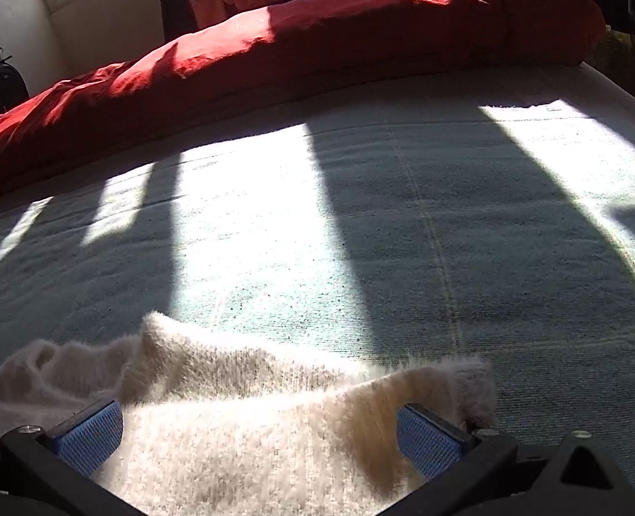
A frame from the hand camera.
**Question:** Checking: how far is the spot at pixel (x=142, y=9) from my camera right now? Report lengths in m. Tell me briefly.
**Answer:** The estimated depth of the spot at pixel (x=142, y=9) from the camera is 1.945 metres.

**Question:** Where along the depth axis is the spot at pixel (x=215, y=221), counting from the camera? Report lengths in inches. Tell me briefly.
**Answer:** From the viewpoint of this photo, the spot at pixel (x=215, y=221) is 16.0 inches away.

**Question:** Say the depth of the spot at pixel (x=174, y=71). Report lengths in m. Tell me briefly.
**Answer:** Measured from the camera, the spot at pixel (x=174, y=71) is 0.668 metres away.

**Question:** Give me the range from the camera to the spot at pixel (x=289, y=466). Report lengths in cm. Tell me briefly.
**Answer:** Along the camera's viewing axis, the spot at pixel (x=289, y=466) is 15.7 centimetres out.

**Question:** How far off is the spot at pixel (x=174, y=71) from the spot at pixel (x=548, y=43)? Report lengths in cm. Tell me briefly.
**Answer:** distance from the spot at pixel (x=548, y=43) to the spot at pixel (x=174, y=71) is roughly 65.6 centimetres

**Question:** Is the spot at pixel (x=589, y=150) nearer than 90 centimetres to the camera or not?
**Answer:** Yes

